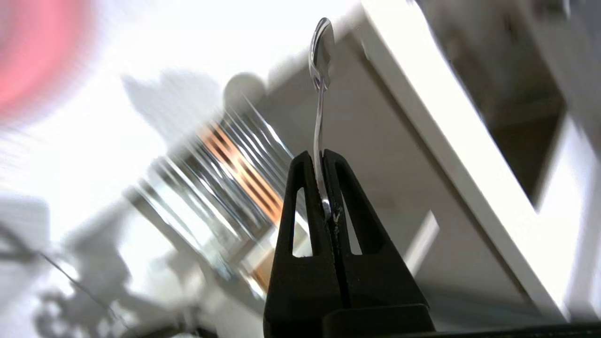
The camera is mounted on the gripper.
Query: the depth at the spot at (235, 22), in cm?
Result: 31.1
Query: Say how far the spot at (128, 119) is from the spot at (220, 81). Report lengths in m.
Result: 0.092
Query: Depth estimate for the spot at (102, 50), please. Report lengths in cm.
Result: 26.7
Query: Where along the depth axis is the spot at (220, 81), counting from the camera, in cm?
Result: 30.5
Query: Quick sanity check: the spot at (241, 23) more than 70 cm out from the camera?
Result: No.
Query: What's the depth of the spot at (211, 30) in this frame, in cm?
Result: 30.3
